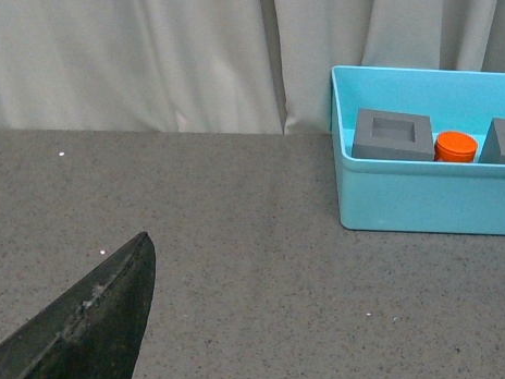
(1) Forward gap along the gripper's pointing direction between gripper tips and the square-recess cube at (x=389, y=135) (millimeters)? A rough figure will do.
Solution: 382mm.
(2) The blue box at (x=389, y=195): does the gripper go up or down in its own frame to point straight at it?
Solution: Down.
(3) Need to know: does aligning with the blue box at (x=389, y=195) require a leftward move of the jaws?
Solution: Nope.
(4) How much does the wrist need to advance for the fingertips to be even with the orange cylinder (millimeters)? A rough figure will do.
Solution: 364mm.
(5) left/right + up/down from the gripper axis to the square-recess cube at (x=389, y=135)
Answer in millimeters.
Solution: Right 107mm; down 162mm.
